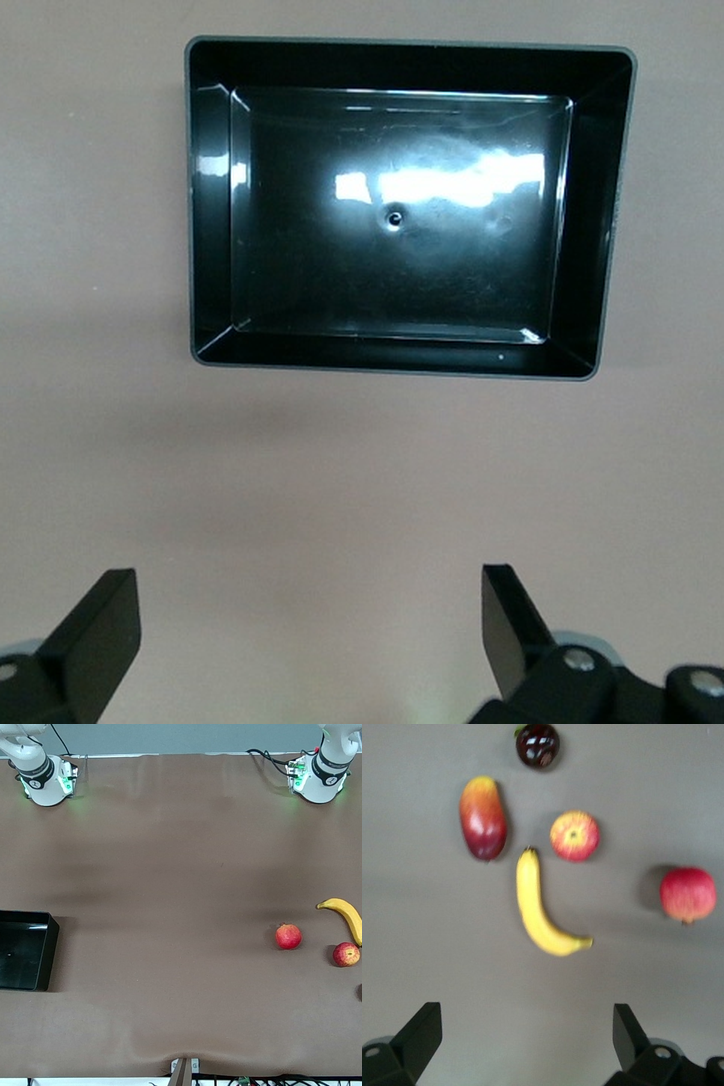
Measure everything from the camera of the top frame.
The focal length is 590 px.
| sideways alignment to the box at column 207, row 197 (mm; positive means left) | 105 |
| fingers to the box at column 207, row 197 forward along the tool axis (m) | 0.349 |
